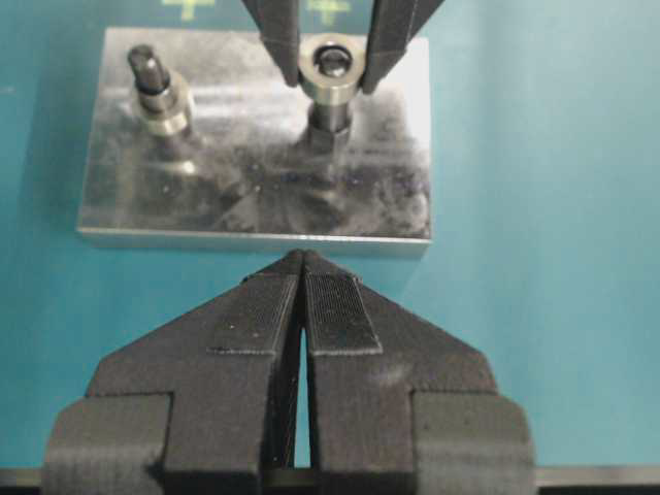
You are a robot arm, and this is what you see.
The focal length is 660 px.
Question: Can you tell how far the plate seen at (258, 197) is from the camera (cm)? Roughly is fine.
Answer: It's about 28 cm away.

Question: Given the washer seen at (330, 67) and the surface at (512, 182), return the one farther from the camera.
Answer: My answer is the surface at (512, 182).

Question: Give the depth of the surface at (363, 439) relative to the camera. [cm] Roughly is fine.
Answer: Roughly 8 cm.

